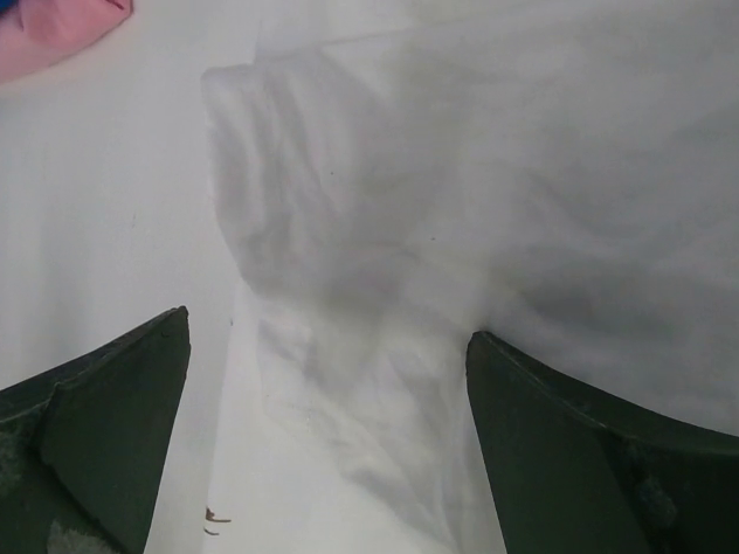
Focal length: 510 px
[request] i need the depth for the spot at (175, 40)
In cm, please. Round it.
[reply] 20cm
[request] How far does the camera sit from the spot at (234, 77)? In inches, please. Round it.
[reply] 7in
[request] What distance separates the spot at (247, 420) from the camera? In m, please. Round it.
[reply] 0.22m
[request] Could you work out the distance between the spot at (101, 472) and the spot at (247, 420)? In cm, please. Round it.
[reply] 13cm
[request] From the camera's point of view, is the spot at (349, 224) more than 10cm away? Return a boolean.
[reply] True
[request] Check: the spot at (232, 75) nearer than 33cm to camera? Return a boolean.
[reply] True
